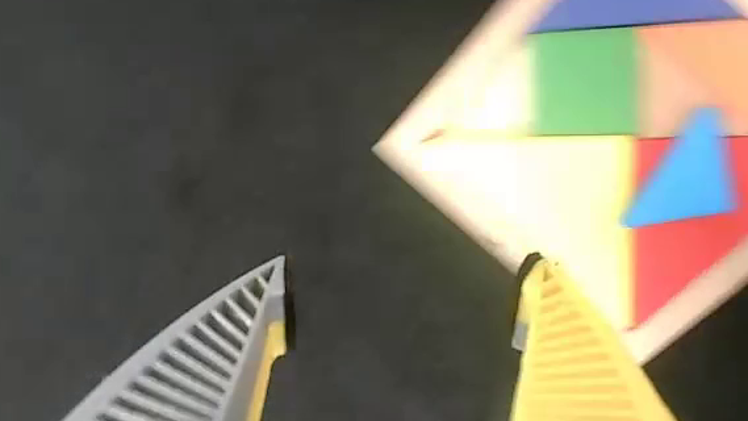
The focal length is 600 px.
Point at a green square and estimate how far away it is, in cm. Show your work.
Position in the image: (588, 90)
Edges: (582, 30), (586, 133)
Apparent size = √((586 - 582)² + (133 - 30)²) = 103 px
Physical size ≈ 3.5 cm
Distance = focal length · physical size / apparent size = 600 · 3.5 / 103 = 20.4 cm
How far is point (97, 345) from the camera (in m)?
0.268
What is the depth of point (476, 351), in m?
0.232
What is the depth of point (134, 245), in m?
0.256
